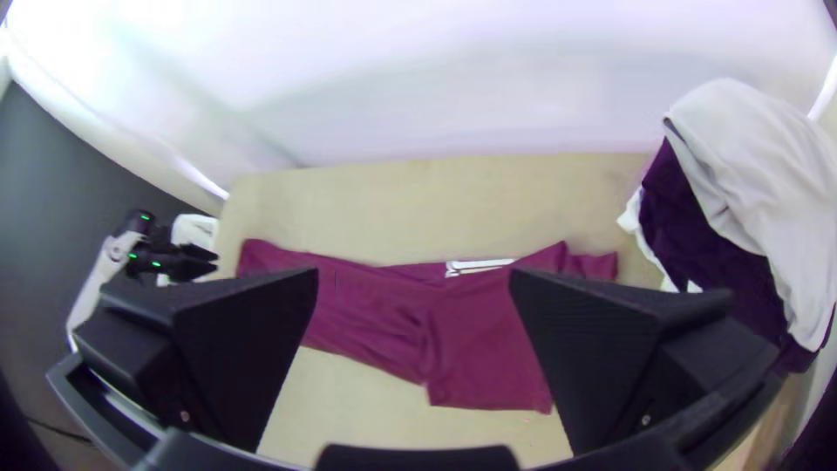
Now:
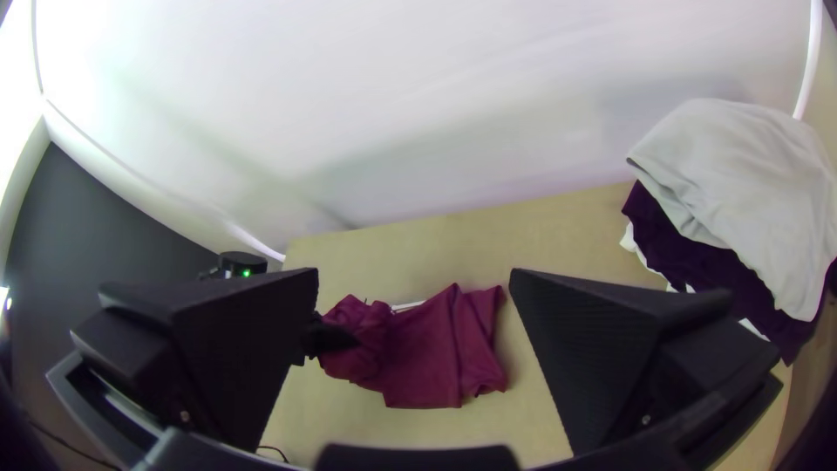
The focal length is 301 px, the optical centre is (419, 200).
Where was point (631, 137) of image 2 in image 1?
[634, 107]
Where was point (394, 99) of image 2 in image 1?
[367, 16]
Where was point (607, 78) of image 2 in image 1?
[624, 34]
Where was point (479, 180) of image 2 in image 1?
[453, 126]
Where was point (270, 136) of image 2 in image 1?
[219, 55]
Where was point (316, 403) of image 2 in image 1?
hidden
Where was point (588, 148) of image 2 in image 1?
[585, 110]
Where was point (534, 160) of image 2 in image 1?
[520, 112]
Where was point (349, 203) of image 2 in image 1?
[300, 139]
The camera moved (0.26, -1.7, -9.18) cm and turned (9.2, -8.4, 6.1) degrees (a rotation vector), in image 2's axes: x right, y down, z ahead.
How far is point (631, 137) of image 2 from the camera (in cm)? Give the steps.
In image 1: (634, 107)
Lens distortion: too large to triangulate
Estimated depth ≈ 43.8 cm
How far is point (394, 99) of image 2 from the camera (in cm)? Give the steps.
In image 1: (367, 16)
Lens distortion: too large to triangulate
Estimated depth ≈ 49.2 cm
